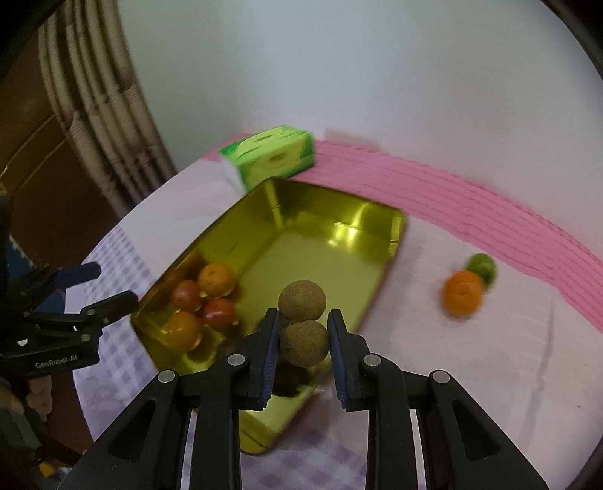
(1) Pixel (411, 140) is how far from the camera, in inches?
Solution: 12.6 inches
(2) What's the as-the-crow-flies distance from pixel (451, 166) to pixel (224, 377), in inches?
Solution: 16.0 inches
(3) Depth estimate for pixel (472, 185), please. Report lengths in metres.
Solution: 0.285 metres
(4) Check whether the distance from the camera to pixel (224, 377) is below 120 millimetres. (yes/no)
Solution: Yes
